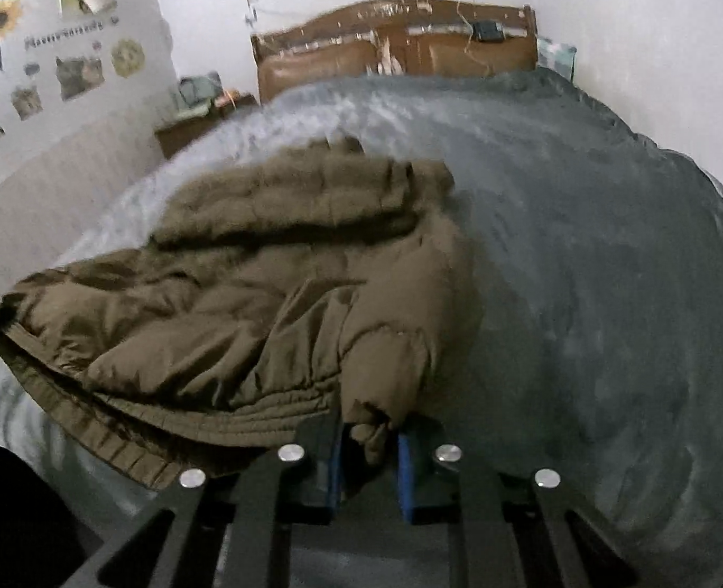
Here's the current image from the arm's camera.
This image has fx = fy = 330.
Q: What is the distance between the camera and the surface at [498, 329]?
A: 28.1 cm
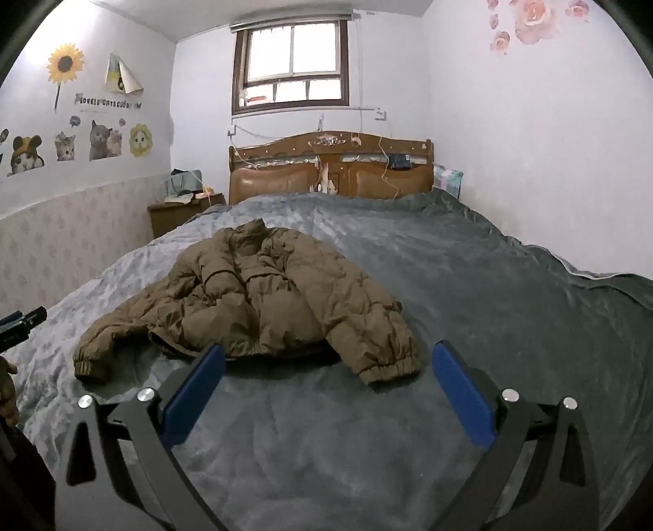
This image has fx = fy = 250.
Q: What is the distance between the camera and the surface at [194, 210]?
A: 185.2 cm
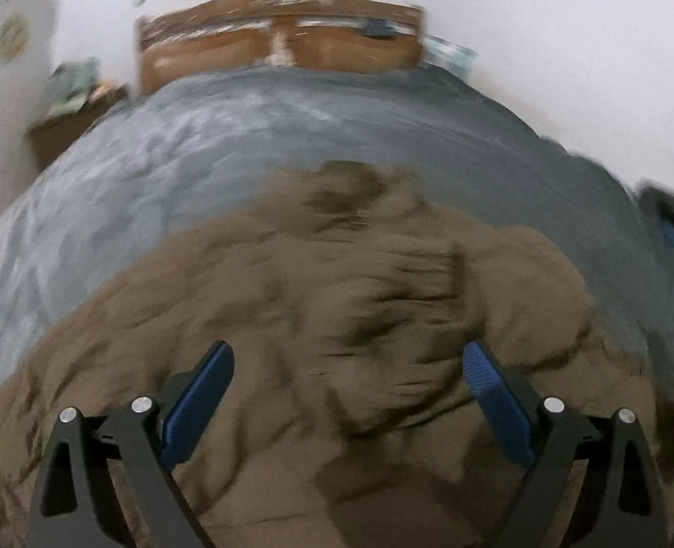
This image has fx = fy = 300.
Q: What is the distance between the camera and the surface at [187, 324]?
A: 19.4 cm
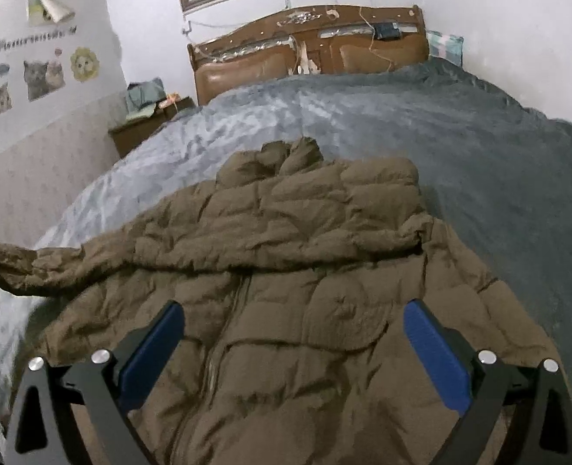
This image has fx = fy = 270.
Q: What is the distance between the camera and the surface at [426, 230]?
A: 28.2 cm
